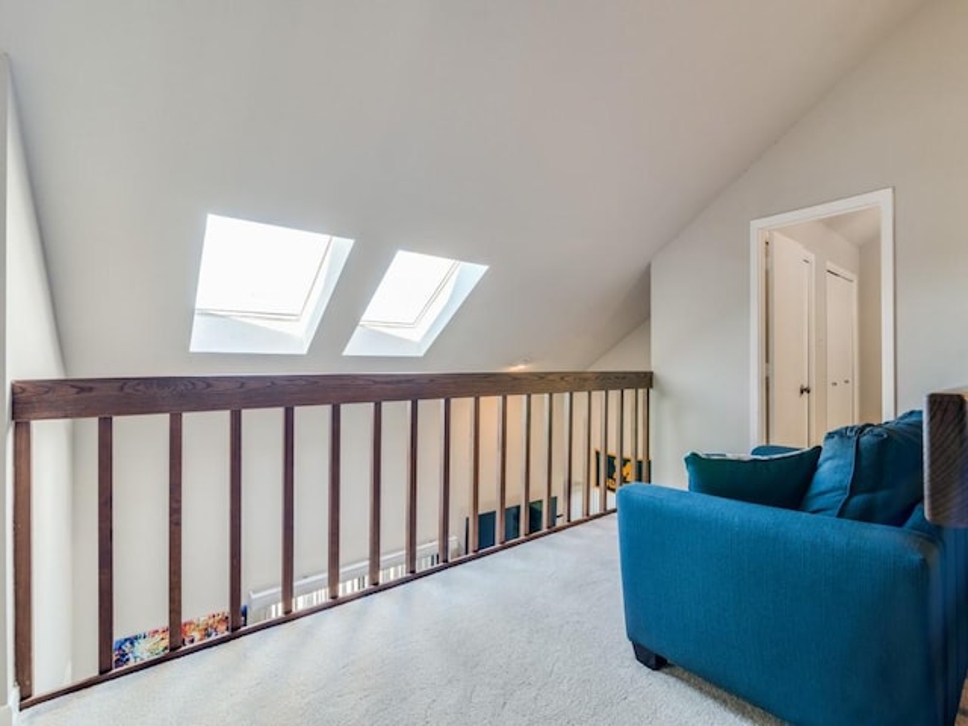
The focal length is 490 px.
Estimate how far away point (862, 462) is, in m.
1.265
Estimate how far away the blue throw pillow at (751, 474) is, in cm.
142.7
